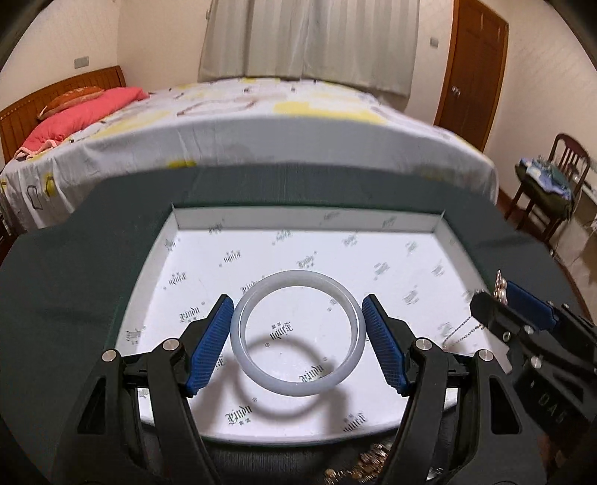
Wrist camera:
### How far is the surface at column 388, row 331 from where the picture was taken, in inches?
The surface at column 388, row 331 is at a depth of 3.3 in.

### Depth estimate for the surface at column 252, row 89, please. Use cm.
The depth of the surface at column 252, row 89 is 85.3 cm.

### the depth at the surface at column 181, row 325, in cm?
The surface at column 181, row 325 sits 16.2 cm from the camera.

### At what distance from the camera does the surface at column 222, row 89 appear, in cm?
The camera sees the surface at column 222, row 89 at a depth of 89.3 cm.

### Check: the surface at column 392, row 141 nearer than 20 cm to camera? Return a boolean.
False

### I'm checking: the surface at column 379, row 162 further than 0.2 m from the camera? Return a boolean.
True

